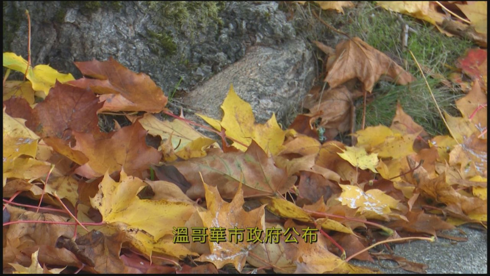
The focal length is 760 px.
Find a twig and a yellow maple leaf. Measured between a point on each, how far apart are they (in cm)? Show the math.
Twig: at (432, 96), depth ≈ 146.2 cm
Yellow maple leaf: at (142, 215), depth ≈ 104.6 cm
Offset in the image plane ≈ 53.3 cm
Depth offset = 146.2 - 104.6 = 41.6 cm
Total distance = √(offset in the image plane² + depth offset²) = √(53.3² + 41.6²) = 67.6 cm
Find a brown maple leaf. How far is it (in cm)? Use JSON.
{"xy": [120, 86], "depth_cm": 125.9}
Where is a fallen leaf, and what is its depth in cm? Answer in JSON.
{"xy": [236, 173], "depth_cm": 111.3}
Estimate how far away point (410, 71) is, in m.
1.544
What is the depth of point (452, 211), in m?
1.207
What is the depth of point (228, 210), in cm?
104.9
